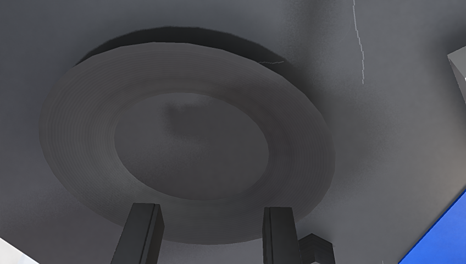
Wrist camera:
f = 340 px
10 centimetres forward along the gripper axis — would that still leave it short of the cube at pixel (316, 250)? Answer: no
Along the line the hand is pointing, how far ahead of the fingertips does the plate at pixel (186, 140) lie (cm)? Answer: roughly 7.2 centimetres
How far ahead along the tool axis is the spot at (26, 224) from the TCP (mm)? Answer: roughly 84 millimetres
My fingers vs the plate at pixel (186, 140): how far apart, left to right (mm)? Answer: left by 22 millimetres
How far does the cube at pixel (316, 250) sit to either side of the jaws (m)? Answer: right by 0.071 metres
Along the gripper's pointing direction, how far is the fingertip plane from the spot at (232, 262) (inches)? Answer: roughly 3.2 inches
